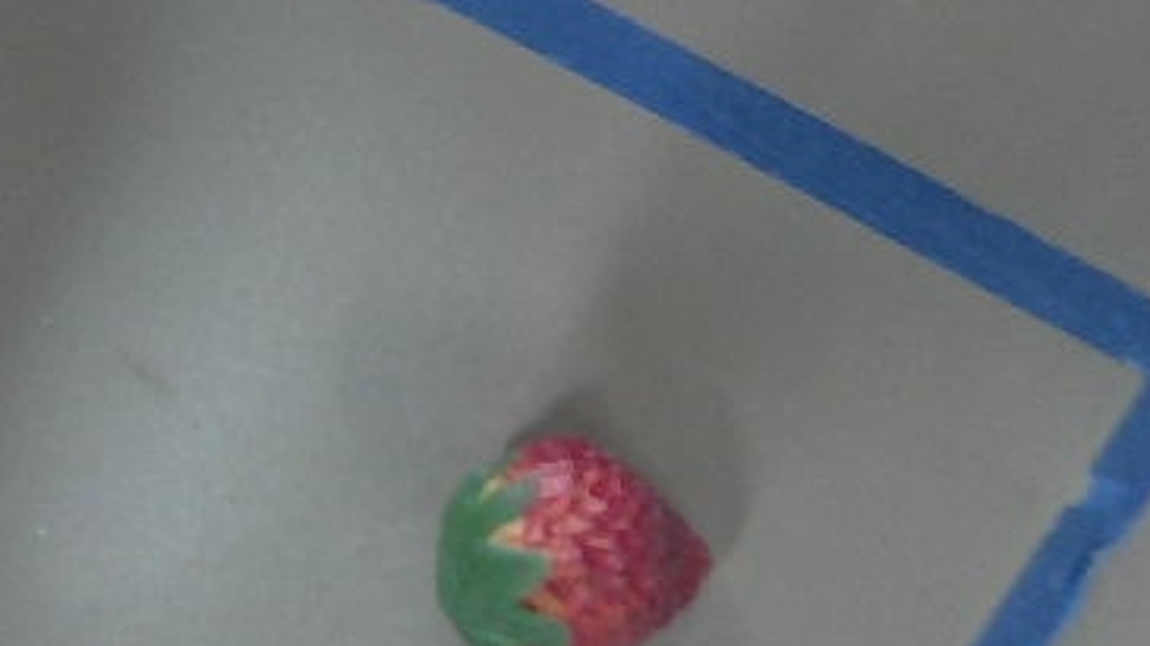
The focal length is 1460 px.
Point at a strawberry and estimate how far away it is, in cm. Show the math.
Location: (565, 562)
Edge pixels: (471, 476), (638, 643)
Span in the image = √((638 − 471)² + (643 − 476)²) = 236 px
True span ≈ 3.0 cm
Depth = focal length × true span ÷ span in the image = 1460 × 3.0 ÷ 236 = 18.6 cm
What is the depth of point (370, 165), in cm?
20.4
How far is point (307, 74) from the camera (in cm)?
20.2
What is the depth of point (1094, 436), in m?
0.20
